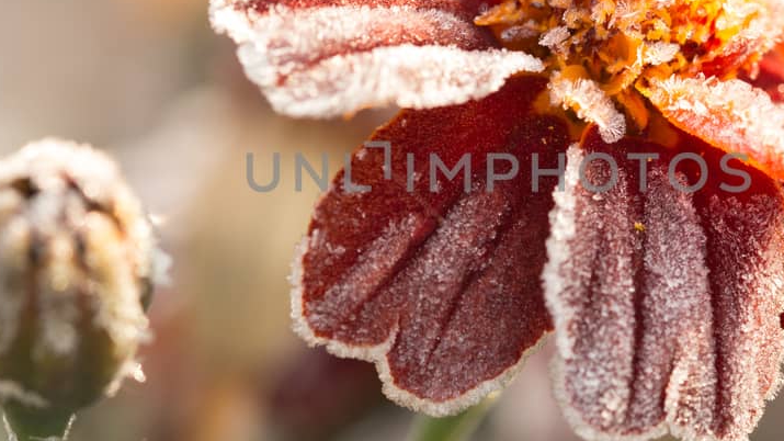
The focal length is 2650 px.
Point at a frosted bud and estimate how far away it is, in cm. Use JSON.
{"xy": [47, 279], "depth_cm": 12.3}
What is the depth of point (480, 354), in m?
0.133
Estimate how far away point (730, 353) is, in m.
0.133
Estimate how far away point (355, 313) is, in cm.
13.3
